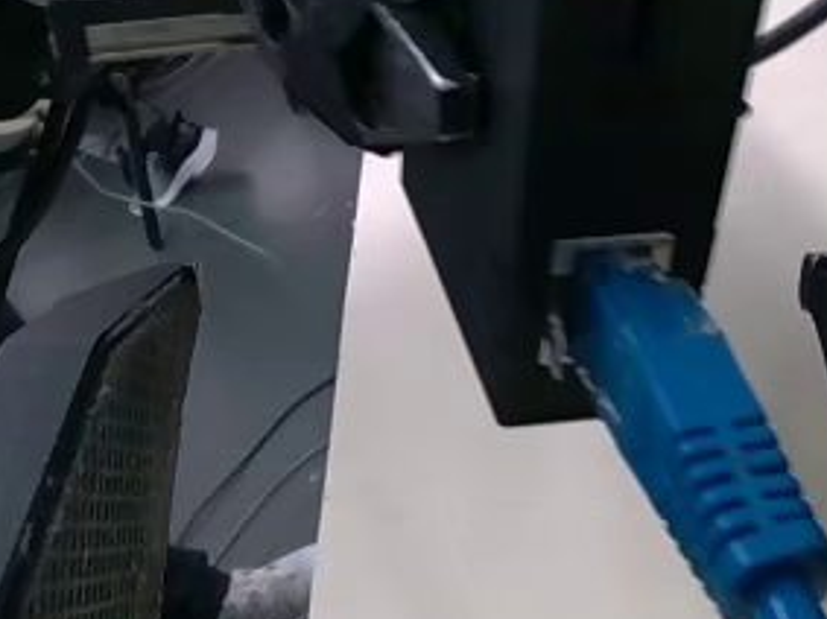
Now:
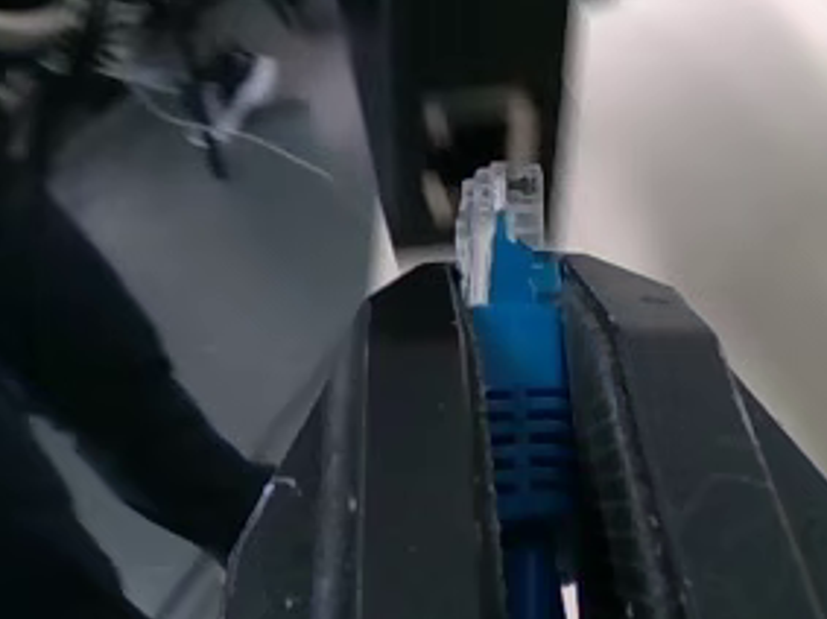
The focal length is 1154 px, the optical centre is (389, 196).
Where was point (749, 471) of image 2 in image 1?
on the gripper
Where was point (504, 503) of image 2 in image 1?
on the gripper
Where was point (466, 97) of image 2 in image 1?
moved
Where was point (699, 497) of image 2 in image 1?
on the gripper
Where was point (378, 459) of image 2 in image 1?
on the gripper
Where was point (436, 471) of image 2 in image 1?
on the gripper
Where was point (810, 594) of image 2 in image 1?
on the gripper
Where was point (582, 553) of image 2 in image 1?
on the gripper
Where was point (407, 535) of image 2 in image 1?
on the gripper
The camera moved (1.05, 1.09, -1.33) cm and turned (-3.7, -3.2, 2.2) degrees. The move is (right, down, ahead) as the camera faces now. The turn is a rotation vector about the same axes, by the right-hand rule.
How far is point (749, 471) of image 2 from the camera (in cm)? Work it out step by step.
In image 1: it moves with the camera, so can't triangulate
Depth ≈ 6.7 cm
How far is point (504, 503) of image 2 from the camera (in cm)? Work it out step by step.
In image 1: it moves with the camera, so can't triangulate
Depth ≈ 7.7 cm
